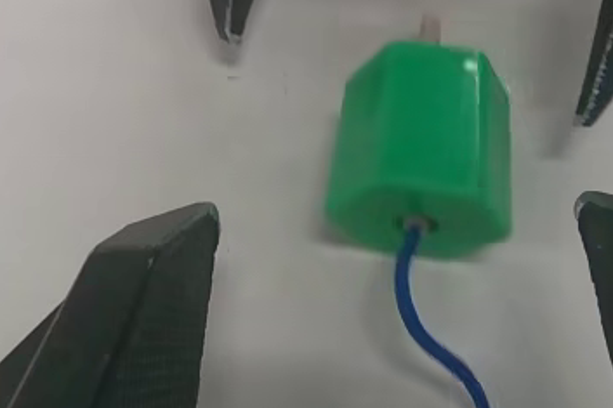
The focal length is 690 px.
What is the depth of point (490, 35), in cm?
15.3
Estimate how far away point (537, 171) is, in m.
0.136
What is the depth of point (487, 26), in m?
0.154
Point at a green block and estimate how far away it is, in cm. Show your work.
Position in the image: (426, 138)
Opposite edges: (334, 149), (509, 149)
Apparent size = 509 - 334 = 175 px
Real size ~ 3.1 cm
Depth = focal length * real size / apparent size = 690 * 3.1 / 175 = 12.2 cm
